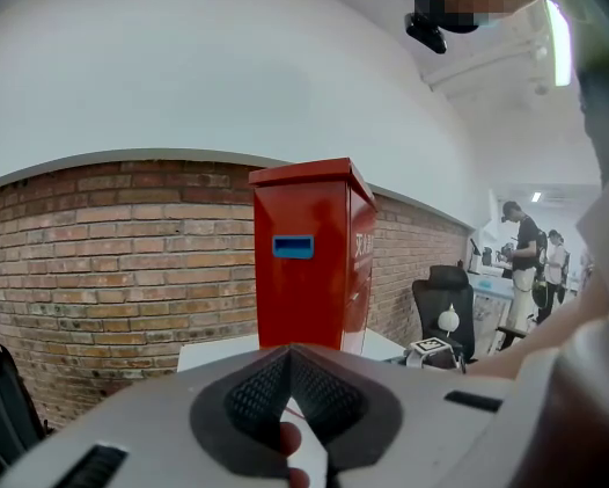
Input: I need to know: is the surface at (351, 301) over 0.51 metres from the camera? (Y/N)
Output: N
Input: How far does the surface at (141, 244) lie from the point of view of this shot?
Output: 0.464 metres
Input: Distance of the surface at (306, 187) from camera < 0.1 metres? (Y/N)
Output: N
